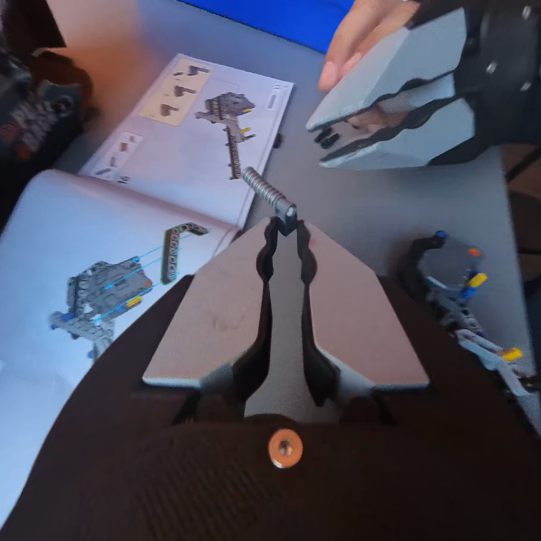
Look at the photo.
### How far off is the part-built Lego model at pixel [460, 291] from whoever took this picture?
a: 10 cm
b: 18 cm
b

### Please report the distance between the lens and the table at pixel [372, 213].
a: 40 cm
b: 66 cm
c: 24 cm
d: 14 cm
c

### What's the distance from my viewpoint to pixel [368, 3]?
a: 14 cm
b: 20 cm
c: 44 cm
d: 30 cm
a

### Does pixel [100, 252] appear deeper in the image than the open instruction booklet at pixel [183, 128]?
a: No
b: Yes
a

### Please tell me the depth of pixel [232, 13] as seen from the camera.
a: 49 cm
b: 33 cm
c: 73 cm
b

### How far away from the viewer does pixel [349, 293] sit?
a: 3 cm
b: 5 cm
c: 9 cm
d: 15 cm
c

